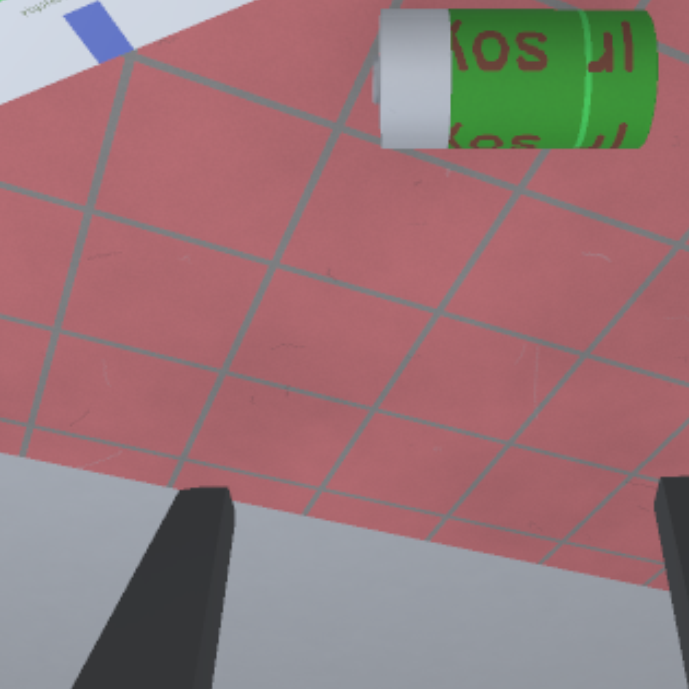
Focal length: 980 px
Say the depth of the point at [674, 130]. Report lengths in centimeters. Reply in plain English.

Depth: 20.6 cm.

Does the point at [532, 252] appear closer to the camera than the point at [641, 57] in this picture? Answer yes or no.

no

Measure the straight-line distance from the battery at [515, 77] to the point at [617, 263]. Report lengths in centimeters. Reply in plain English.

~8.0 cm

